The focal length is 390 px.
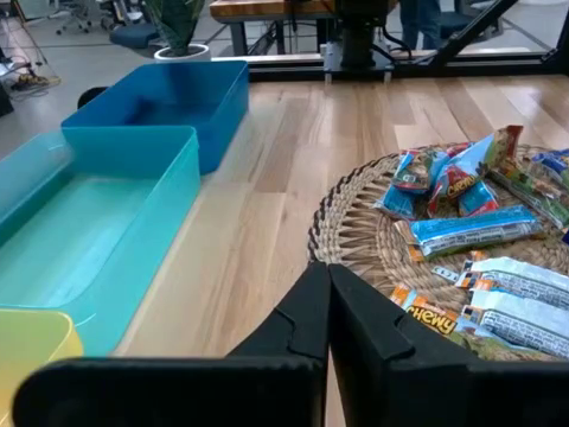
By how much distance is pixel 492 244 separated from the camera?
321mm

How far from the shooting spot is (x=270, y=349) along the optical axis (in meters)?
0.060

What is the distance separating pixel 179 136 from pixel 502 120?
1.441ft

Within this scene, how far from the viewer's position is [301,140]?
529 mm

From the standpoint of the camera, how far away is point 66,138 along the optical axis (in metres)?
0.443

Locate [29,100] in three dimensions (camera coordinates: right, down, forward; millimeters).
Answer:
(-2233, -990, 3414)

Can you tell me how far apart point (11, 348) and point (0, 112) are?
365.8cm

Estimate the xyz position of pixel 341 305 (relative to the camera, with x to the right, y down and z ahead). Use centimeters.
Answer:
(1.2, 2.0, 8.3)

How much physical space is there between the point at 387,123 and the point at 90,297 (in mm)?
446

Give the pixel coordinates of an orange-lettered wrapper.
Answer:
(427, 317)

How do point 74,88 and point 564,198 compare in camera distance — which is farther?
point 74,88

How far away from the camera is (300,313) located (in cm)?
7.3

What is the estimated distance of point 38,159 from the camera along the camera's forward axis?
1.425ft

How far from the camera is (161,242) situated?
0.342 metres

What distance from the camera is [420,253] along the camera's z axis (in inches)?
12.62

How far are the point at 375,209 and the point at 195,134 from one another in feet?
0.668

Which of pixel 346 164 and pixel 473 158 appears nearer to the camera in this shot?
pixel 473 158

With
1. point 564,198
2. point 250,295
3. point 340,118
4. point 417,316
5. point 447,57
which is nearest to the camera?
point 417,316
